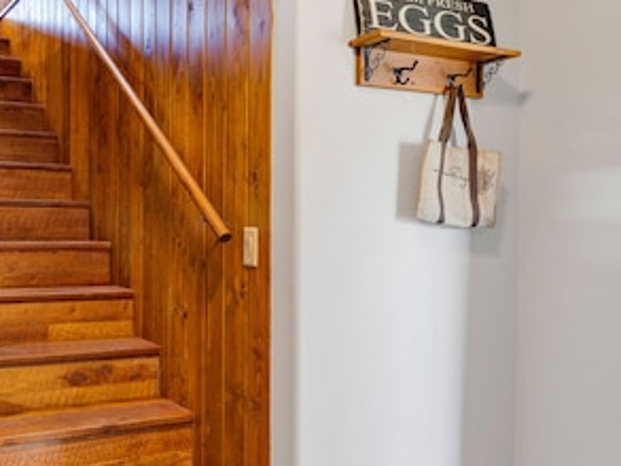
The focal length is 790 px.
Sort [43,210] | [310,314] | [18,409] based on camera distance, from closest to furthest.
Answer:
[310,314] < [18,409] < [43,210]

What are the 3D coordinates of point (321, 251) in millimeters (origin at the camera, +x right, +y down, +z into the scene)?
(24, 49, 2089)

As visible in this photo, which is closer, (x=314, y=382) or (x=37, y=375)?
(x=314, y=382)

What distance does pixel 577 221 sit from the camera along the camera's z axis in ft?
7.88

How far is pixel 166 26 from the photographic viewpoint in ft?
9.02

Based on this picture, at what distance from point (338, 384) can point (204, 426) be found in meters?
0.57

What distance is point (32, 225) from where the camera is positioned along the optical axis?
11.1 feet

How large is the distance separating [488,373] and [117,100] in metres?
1.81

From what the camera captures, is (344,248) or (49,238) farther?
(49,238)

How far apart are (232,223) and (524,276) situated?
3.09ft

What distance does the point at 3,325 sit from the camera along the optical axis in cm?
274

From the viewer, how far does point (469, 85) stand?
242 centimetres

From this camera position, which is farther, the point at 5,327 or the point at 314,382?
the point at 5,327

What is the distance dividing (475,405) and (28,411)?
1.43 metres

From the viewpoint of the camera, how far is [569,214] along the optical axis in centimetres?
243

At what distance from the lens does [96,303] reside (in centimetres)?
295

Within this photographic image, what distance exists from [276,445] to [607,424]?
95 centimetres

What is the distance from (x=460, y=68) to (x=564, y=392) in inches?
39.8

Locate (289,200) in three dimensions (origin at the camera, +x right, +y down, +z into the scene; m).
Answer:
(-0.06, -0.08, 2.07)

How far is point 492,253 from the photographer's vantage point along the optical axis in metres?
2.50

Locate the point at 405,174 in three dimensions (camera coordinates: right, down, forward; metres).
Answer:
(0.26, -0.16, 2.27)

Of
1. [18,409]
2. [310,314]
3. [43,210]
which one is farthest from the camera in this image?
[43,210]

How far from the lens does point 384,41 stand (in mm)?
2107
